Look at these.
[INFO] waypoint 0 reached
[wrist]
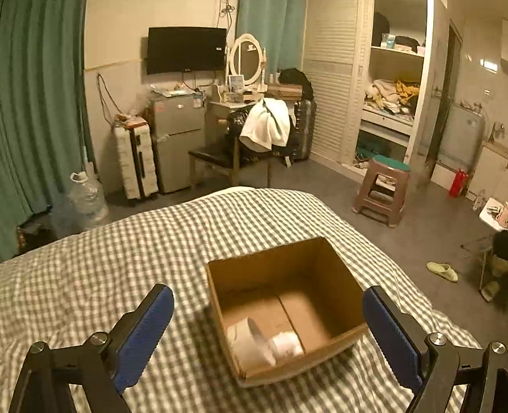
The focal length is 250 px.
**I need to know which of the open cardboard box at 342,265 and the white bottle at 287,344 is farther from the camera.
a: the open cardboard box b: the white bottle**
a

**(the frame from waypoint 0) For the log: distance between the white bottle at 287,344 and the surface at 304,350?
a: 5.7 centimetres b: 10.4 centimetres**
a

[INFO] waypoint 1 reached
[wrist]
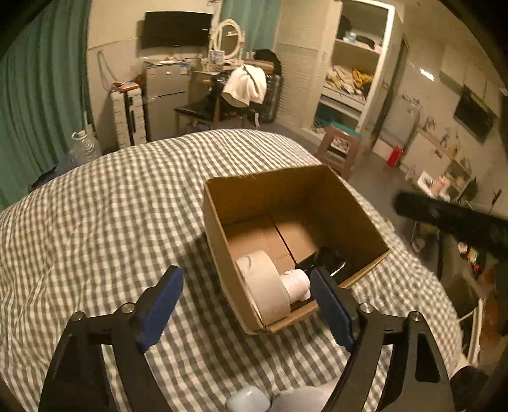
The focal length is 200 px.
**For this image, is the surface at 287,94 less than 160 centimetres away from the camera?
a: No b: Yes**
a

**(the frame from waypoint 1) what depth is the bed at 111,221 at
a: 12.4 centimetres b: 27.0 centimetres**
b

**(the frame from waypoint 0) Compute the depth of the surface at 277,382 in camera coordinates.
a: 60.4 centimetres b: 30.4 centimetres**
b

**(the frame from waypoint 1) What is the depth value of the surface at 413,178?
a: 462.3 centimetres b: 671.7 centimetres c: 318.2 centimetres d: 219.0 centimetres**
d

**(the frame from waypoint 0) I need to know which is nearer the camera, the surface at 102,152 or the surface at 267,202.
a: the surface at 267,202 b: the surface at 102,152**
a

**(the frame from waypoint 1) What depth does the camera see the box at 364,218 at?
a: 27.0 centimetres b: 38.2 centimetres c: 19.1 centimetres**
a

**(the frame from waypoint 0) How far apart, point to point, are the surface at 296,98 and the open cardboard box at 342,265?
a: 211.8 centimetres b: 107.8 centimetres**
a

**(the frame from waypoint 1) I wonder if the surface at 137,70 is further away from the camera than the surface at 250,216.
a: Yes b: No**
a

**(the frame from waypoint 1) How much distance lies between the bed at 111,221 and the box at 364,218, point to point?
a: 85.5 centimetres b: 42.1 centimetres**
b

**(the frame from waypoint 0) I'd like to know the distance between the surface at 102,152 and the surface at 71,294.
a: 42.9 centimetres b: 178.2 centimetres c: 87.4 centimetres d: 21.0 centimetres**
b

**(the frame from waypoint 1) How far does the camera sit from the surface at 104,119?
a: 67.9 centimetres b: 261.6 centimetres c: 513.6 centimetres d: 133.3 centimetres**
d

